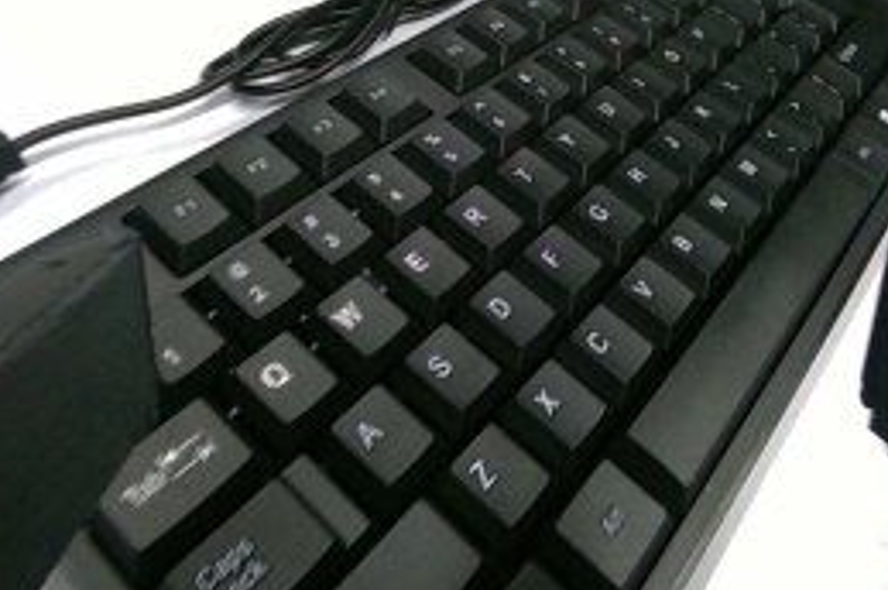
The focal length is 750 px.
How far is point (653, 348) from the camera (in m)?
0.153
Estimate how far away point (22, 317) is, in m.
0.066
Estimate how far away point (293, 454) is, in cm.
12.7
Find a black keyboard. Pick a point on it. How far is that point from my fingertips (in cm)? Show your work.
Where the fingertips would meet: pixel (505, 262), depth ≈ 11.4 cm
Black keyboard: pixel (505, 265), depth ≈ 16.5 cm
Ahead = object depth − fingertip depth = 16.5 − 11.4 = 5.1 cm
Right of the fingertips ≈ 0.4 cm
Down from the fingertips ≈ 0.4 cm
Straight-line distance = √(ahead² + right² + down²) = √(5.1² + 0.4² + 0.4²) = 5.1 cm
